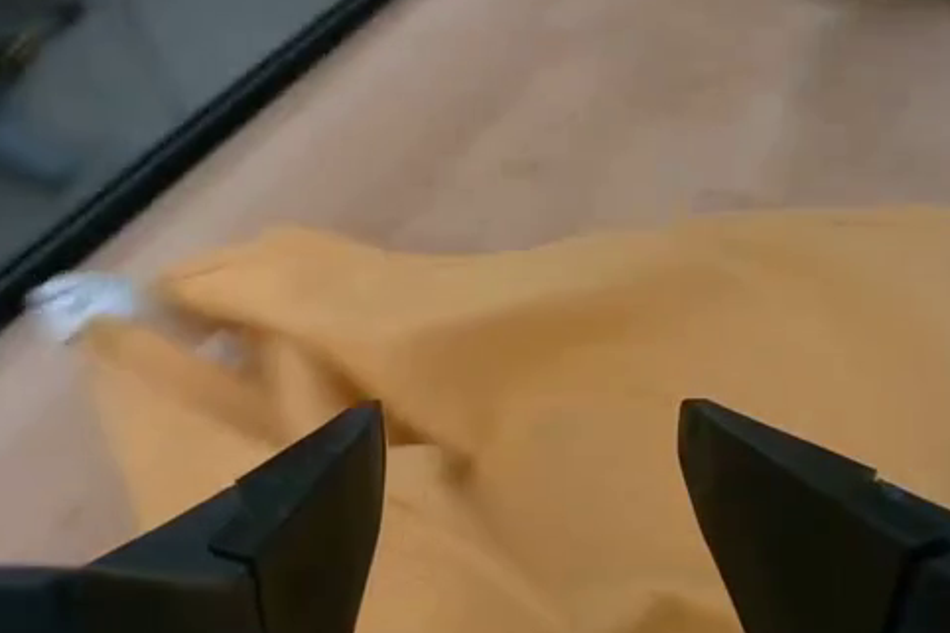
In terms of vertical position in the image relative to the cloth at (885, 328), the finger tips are further down.
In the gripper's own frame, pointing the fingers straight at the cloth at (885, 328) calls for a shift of 8 inches right and 2 inches down.
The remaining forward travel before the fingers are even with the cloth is 8 inches.
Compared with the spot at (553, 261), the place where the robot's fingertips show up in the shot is lower.
